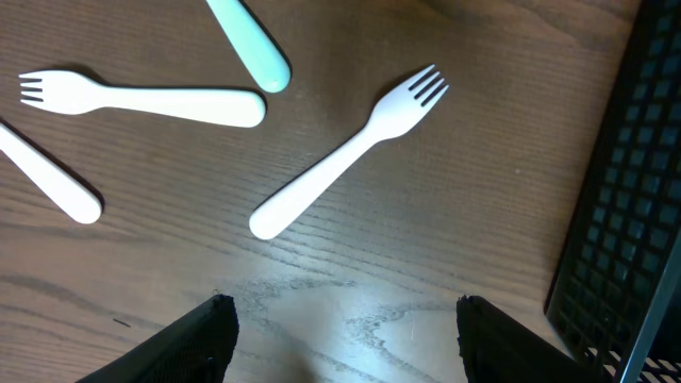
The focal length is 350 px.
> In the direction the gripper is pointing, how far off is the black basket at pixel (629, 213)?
Estimated 9.1 cm.
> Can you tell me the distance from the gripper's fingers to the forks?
I'd put it at 14.2 cm.
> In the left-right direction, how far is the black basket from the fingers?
Probably 15.5 cm right.
